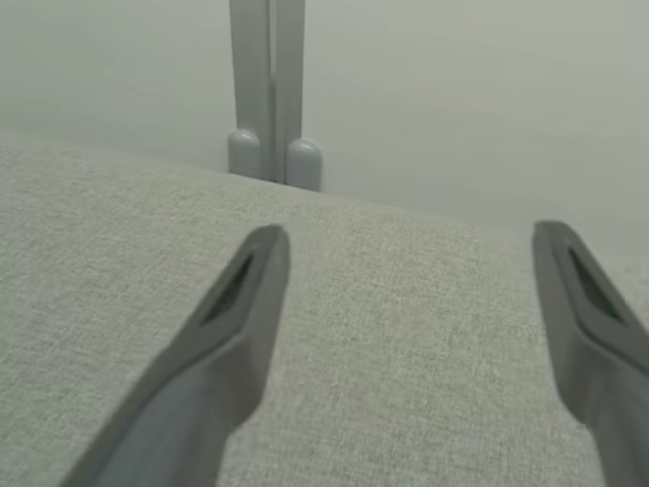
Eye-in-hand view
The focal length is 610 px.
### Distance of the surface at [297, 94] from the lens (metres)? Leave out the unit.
0.653

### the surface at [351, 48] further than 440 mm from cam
yes

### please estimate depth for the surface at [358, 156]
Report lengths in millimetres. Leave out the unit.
675

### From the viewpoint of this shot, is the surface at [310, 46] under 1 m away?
yes

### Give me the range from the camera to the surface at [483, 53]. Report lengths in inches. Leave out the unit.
22.2

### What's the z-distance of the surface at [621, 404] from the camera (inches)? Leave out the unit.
2.9

